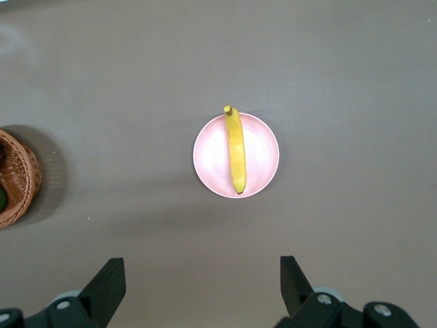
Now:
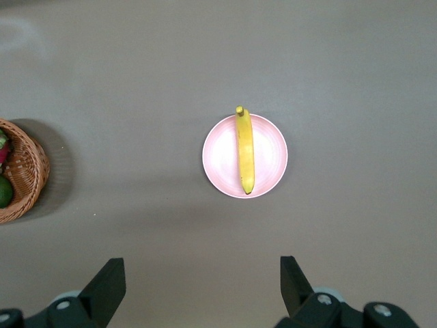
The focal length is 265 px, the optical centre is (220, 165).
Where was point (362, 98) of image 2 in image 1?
[354, 93]
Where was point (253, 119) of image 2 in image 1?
[243, 118]
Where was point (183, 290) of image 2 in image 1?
[179, 291]
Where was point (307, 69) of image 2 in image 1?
[296, 65]
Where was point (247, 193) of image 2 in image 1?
[239, 192]
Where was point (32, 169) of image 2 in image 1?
[24, 175]
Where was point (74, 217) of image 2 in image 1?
[69, 222]
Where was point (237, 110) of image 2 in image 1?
[225, 109]
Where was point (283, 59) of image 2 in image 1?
[271, 57]
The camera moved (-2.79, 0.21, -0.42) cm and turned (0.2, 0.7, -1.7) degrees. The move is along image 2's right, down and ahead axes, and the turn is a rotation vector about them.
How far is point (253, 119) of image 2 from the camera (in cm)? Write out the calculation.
Same point in image 1: (243, 118)
Lens distortion: small
Corrected for the turn = (243, 118) rotated by (-0.2, -0.7, 1.7) degrees = (241, 120)
Shift in x = 241 - 253 = -12 px
Pixels from centre = 241 - 220 = 21 px
Depth = (focal length · move right - pixels from centre · move ahead) / shift = (265 · (-2.79) - 21 · (-0.42)) / (-12) = (-739.35 - (-8.82)) / (-12) = -730.53 / (-12) = 60.9 cm
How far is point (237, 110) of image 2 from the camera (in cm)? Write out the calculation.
Same point in image 1: (225, 109)
Lens distortion: small
Corrected for the turn = (225, 109) rotated by (-0.2, -0.7, 1.7) degrees = (223, 110)
Shift in x = 223 - 237 = -14 px
Pixels from centre = 223 - 220 = 3 px
Depth = (focal length · move right - pixels from centre · move ahead) / shift = (265 · (-2.79) - 3 · (-0.42)) / (-14) = (-739.35 - (-1.26)) / (-14) = -738.09 / (-14) = 52.7 cm
